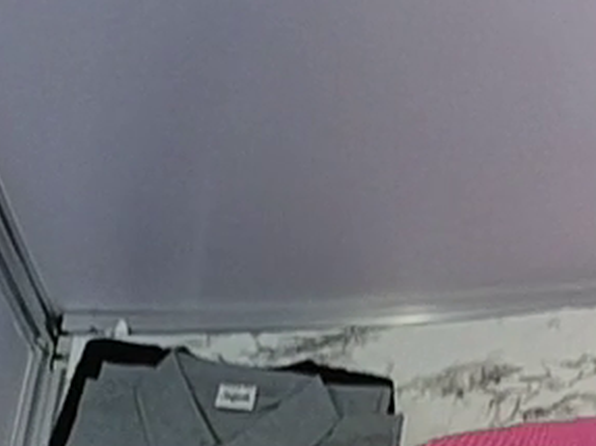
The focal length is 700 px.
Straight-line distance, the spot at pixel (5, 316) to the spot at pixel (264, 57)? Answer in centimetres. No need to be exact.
38 centimetres
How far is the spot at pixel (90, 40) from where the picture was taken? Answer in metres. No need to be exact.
0.49 metres
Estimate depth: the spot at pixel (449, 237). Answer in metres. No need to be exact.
0.64 metres
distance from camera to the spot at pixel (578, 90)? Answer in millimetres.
523 millimetres
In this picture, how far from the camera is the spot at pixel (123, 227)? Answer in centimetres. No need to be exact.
63 centimetres
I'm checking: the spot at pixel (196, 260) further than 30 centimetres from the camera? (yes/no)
Yes
